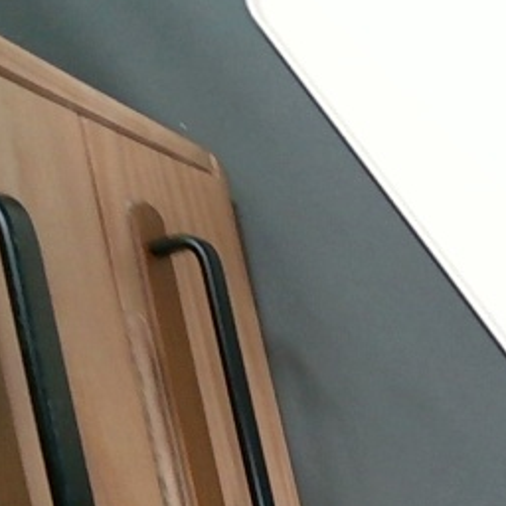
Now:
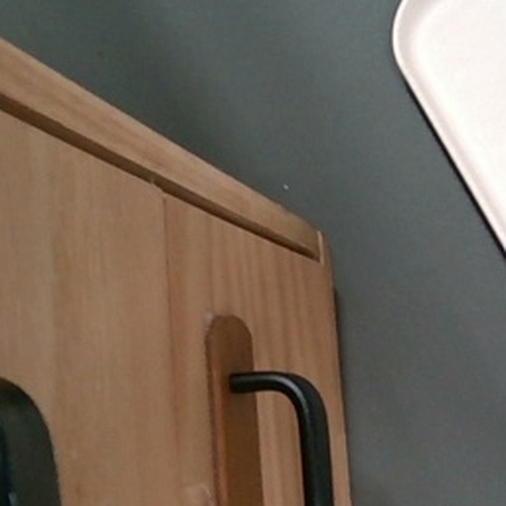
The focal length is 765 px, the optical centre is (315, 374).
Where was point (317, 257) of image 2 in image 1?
[211, 172]
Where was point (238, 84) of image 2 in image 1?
[134, 50]
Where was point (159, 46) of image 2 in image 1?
[67, 29]
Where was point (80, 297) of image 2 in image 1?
[34, 178]
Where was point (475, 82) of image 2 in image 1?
[312, 22]
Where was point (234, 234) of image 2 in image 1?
[139, 149]
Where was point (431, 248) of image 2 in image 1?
[298, 154]
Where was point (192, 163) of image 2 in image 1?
[100, 98]
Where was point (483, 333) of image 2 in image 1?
[345, 212]
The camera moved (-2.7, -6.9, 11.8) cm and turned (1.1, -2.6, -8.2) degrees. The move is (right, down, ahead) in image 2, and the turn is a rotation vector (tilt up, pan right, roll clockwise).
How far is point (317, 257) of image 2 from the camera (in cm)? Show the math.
Match in image 1: (211, 172)
Lens distortion: small
With the camera's turn undone = (211, 172) rotated by (-1.1, 2.6, 8.2) degrees = (275, 178)
Shift in y = 178 - 257 = -79 px
Pixels from centre = 178 - 374 = -196 px
Depth = (focal length × move down - pixels from centre × move ahead) / shift = (765 × (-6.9) - (-196) × 11.8) / (-79) = (-5278.5 - (-2312.8)) / (-79) = -2965.7 / (-79) = 37.5 cm
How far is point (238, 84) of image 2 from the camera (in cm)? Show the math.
Match in image 1: (134, 50)
Lens distortion: small
With the camera's turn undone = (134, 50) rotated by (-1.1, 2.6, 8.2) degrees = (218, 50)
Shift in y = 50 - 84 = -34 px
Pixels from centre = 50 - 374 = -324 px
Depth = (focal length × move down - pixels from centre × move ahead) / shift = (765 × (-6.9) - (-324) × 11.8) / (-34) = (-5278.5 - (-3823.2)) / (-34) = -1455.3 / (-34) = 42.8 cm
